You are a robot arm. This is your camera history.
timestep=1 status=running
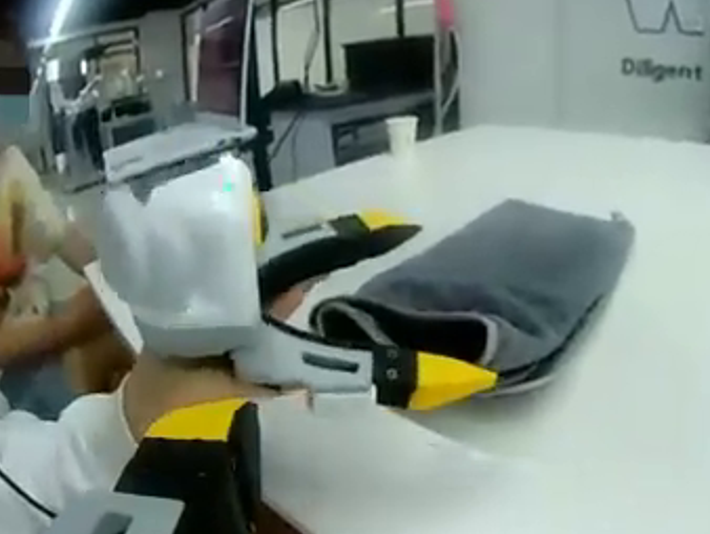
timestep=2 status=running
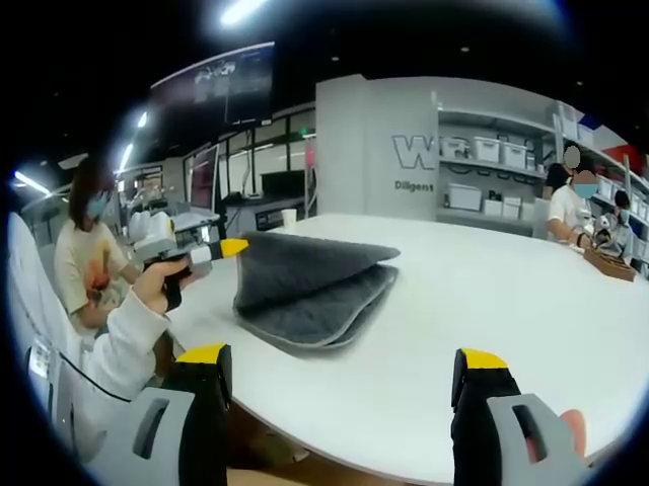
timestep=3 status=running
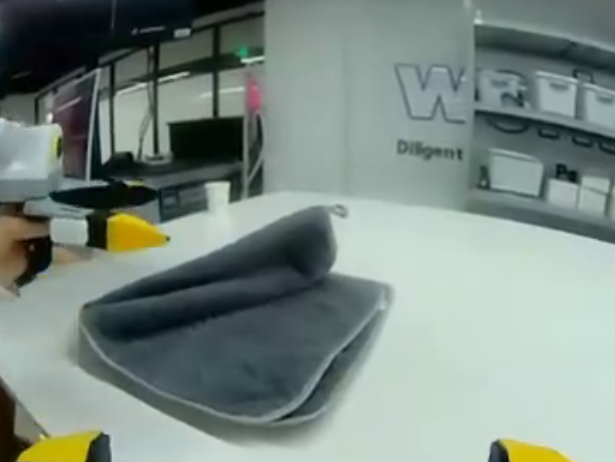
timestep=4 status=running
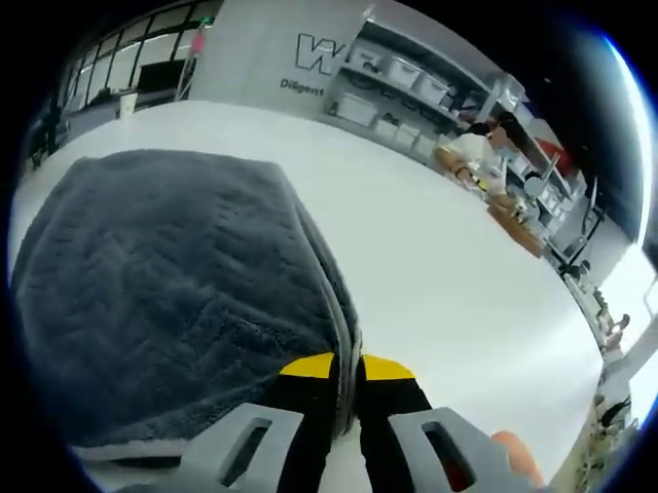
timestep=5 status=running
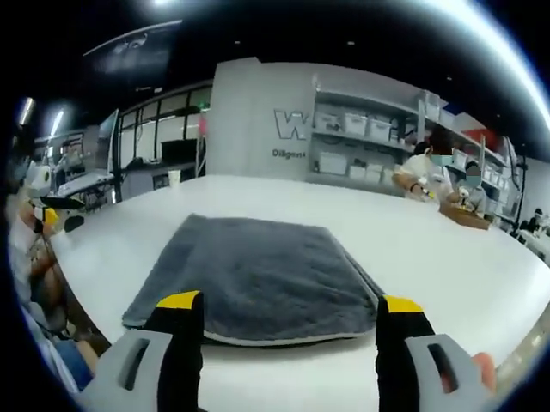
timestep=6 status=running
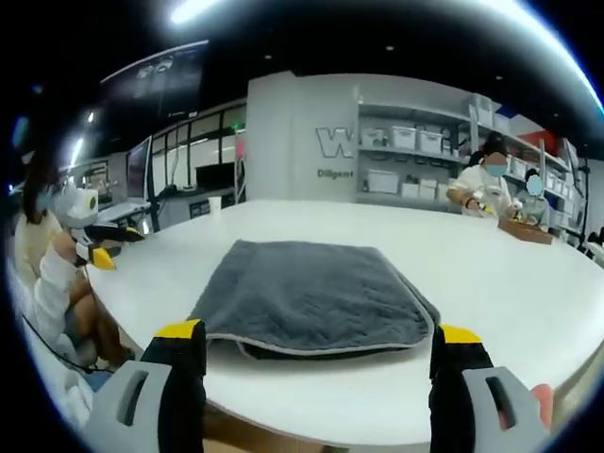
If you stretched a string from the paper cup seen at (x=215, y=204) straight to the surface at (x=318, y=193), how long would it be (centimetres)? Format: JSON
{"answer_cm": 212.9}

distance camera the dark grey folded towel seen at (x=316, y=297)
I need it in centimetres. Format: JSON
{"answer_cm": 29.5}

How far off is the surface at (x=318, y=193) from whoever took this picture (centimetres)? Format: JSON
{"answer_cm": 290.4}

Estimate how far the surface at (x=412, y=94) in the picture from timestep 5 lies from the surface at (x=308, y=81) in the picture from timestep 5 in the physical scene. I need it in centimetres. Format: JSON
{"answer_cm": 185.6}

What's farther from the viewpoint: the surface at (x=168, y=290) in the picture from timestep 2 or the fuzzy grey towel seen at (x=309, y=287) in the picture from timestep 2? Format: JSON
{"answer": "fuzzy grey towel seen at (x=309, y=287) in the picture from timestep 2"}

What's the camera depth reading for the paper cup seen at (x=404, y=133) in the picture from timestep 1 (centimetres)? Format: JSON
{"answer_cm": 95.6}

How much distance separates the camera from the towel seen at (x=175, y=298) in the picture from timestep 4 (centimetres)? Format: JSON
{"answer_cm": 9.6}

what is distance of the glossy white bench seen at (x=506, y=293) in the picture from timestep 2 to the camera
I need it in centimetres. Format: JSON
{"answer_cm": 37.3}

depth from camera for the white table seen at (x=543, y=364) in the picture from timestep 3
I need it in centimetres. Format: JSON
{"answer_cm": 32.5}

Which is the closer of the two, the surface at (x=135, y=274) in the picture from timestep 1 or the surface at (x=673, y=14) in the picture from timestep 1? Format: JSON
{"answer": "surface at (x=135, y=274) in the picture from timestep 1"}

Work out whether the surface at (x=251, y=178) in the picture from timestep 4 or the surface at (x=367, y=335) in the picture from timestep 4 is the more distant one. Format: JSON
{"answer": "surface at (x=251, y=178) in the picture from timestep 4"}

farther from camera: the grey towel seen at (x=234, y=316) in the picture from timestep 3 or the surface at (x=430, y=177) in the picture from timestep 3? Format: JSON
{"answer": "surface at (x=430, y=177) in the picture from timestep 3"}

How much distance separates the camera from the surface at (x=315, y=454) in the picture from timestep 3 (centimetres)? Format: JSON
{"answer_cm": 22.7}

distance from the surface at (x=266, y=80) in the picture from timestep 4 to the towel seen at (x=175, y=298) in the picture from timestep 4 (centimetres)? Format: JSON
{"answer_cm": 271.8}

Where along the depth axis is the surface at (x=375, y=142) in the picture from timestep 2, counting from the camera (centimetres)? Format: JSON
{"answer_cm": 262.0}

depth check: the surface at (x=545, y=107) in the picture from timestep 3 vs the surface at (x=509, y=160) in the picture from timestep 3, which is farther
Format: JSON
{"answer": "surface at (x=509, y=160) in the picture from timestep 3"}

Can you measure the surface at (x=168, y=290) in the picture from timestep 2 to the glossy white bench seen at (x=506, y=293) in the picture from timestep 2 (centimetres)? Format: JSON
{"answer_cm": 64.5}

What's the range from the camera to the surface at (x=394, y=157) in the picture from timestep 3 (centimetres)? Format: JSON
{"answer_cm": 281.3}

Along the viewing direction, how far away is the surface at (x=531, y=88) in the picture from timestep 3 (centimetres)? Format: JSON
{"answer_cm": 182.0}

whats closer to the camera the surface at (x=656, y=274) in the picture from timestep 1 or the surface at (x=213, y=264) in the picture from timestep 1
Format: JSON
{"answer": "surface at (x=213, y=264) in the picture from timestep 1"}

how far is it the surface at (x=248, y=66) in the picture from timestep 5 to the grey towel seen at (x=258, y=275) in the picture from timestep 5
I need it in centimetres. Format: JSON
{"answer_cm": 323.1}

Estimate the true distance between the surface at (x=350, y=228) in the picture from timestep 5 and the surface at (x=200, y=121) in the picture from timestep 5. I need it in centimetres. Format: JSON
{"answer_cm": 281.4}

